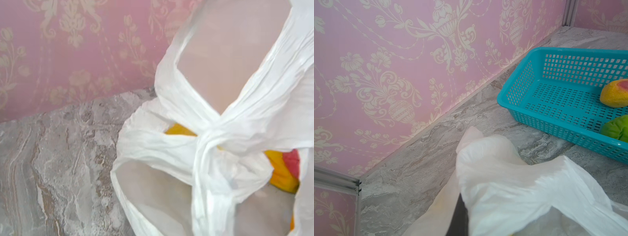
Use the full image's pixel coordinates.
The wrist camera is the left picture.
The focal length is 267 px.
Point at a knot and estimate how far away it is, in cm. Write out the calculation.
Position in the image: (209, 149)
Edge pixels: (196, 143), (227, 132)
Apparent span = sqrt((227 - 196)^2 + (143 - 132)^2) = 33 px
Actual span: about 2.2 cm
Distance from the camera = focal length * actual span / apparent span = 267 * 2.2 / 33 = 17.8 cm
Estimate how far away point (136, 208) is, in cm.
27.3
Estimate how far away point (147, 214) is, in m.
0.27
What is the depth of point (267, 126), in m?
0.19
